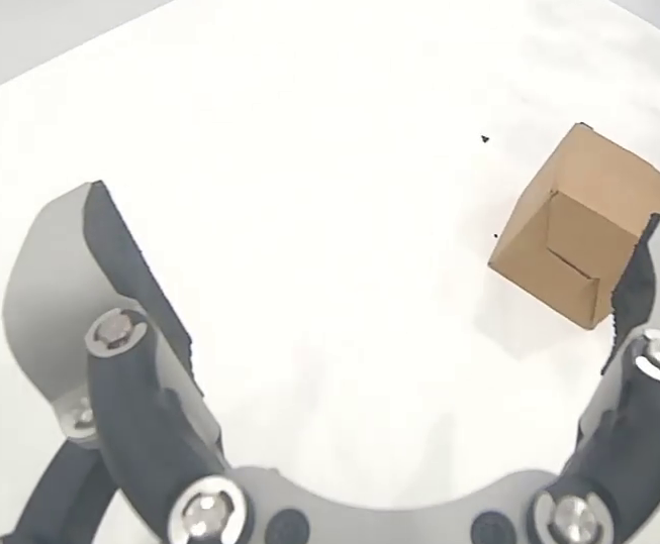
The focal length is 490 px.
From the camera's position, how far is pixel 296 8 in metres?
0.420

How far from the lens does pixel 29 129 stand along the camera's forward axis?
0.983 ft

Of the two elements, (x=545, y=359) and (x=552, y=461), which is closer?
(x=552, y=461)

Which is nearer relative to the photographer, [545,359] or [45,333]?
[45,333]

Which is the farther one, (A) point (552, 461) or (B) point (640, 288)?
(A) point (552, 461)

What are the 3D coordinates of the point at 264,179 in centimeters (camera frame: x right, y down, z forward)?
(-4.3, -6.0, 31.7)

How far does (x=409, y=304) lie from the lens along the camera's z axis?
28.8 centimetres

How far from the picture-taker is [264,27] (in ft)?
1.301

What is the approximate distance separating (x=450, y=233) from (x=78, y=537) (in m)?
0.278

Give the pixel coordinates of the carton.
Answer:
(584, 217)

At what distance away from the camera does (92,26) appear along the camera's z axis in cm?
124.6

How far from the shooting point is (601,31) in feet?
1.730

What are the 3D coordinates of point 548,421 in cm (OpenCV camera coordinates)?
(12.0, 8.3, 26.6)

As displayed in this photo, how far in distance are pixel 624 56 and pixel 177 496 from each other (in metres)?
0.645

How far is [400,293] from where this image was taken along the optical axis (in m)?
0.292

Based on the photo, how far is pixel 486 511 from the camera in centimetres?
6.5

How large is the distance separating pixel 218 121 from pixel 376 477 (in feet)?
0.792

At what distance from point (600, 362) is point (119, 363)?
0.297m
